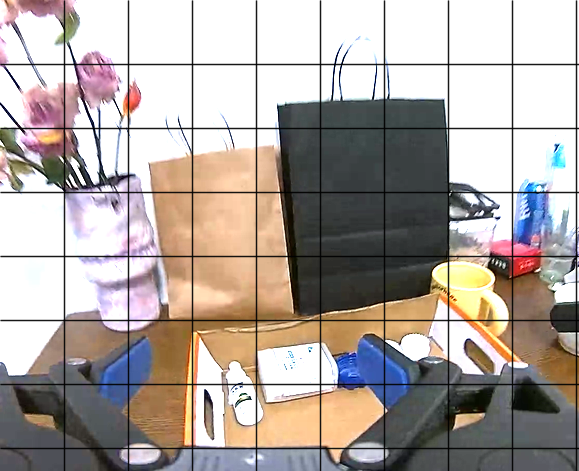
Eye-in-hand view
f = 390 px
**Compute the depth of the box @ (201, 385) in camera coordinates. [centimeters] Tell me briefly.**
Approximately 37.5 centimeters.

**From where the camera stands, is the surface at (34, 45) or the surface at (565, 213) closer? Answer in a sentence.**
The nearer one is the surface at (34, 45).

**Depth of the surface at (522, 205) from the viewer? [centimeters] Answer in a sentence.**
The camera is 71.2 centimeters from the surface at (522, 205).

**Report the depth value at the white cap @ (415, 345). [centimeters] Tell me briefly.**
47.9 centimeters, roughly.

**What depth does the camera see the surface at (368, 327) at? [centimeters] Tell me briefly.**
Close to 49.1 centimeters.

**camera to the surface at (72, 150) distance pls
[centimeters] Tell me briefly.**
About 45.0 centimeters.

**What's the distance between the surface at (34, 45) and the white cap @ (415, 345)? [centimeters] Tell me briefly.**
About 77.8 centimeters apart.

